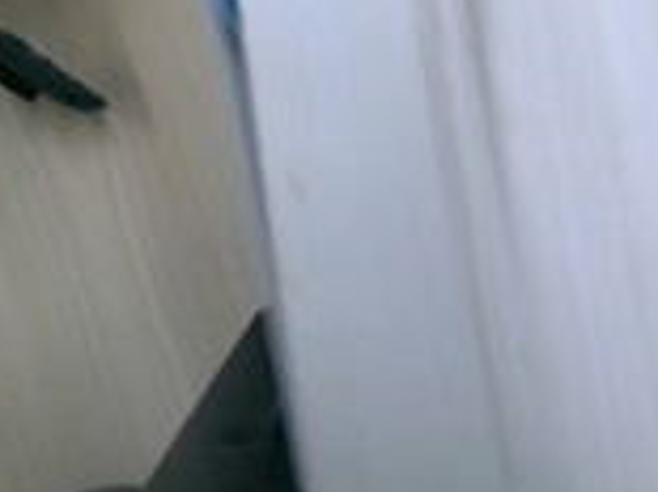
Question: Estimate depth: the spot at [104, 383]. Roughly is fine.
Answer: 32 centimetres.

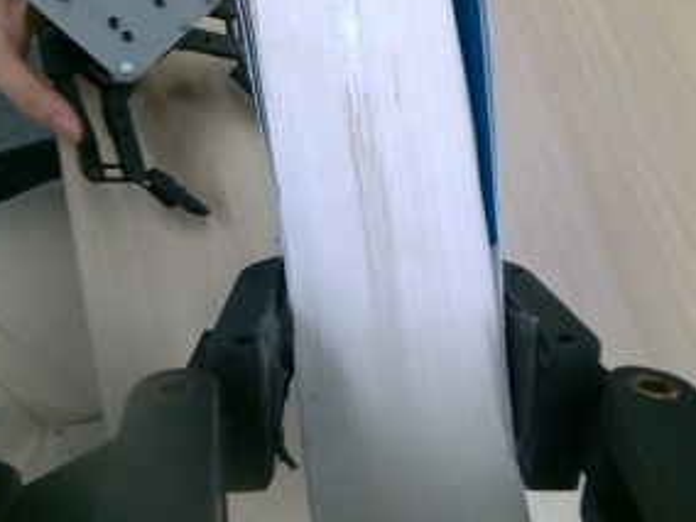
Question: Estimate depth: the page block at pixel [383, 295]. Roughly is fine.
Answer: 9 centimetres.

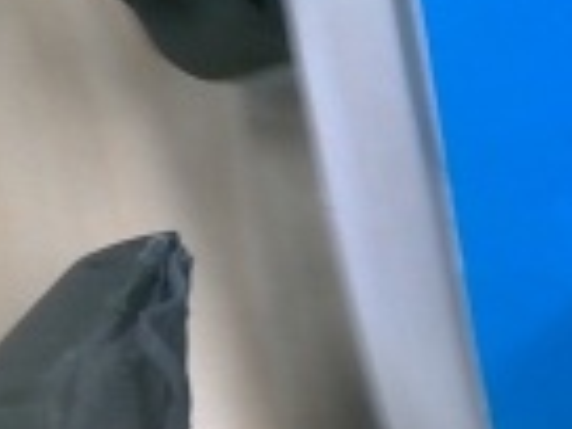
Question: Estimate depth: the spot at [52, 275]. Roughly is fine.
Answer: 14 centimetres.

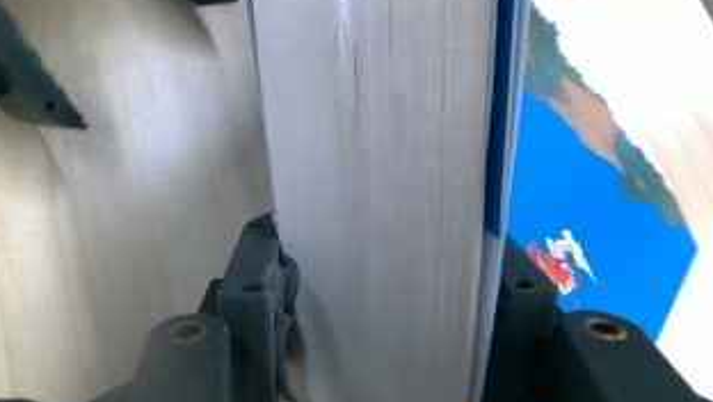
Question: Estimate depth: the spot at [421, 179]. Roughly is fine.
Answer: 7 centimetres.

